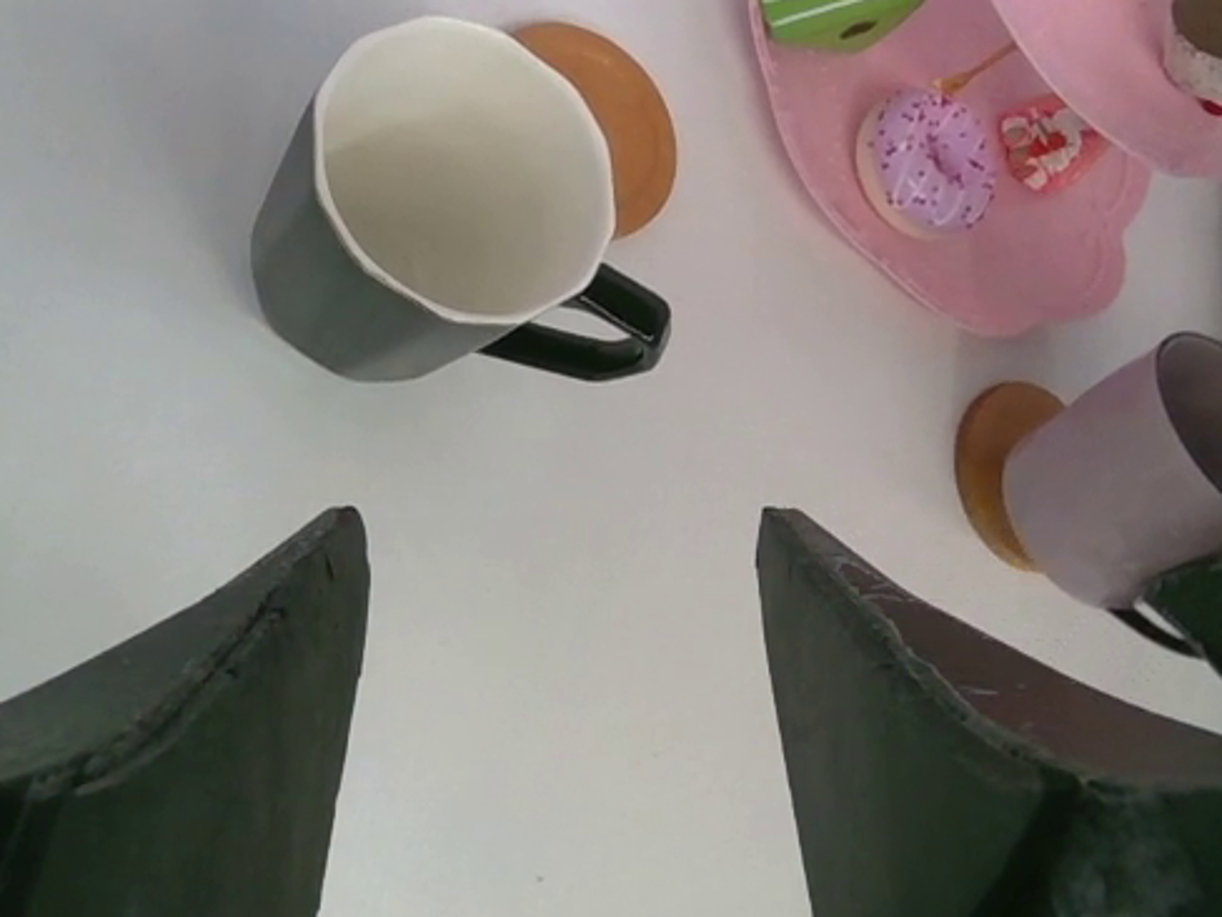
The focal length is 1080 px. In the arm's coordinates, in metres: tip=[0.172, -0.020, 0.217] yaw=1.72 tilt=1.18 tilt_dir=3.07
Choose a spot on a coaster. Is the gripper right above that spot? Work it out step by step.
Coaster: pixel (617, 71)
Where the gripper would land: (253, 613)
Gap right in the image ≈ 0.129 m
Gap up in the image ≈ 0.219 m
Image right, in the arm's axes = (cos(yaw), sin(yaw)) = (cos(1.72), sin(1.72)) = (-0.149, 0.989)
Image up, in the arm's axes = (-sin(yaw), cos(yaw)) = (-0.989, -0.149)
Move = gap right × image right + gap up × image up = 0.129 × (-0.149, 0.989) + 0.219 × (-0.989, -0.149) = (-0.236, 0.095) m
Goal = tip + move = (0.172, -0.020) + (-0.236, 0.095) = (-0.064, 0.075) m
Length of the move = √((-0.236)² + 0.095²) = 0.254 m
Lined up (within 0.02 m)? 0.254 ≥ 0.02, so no
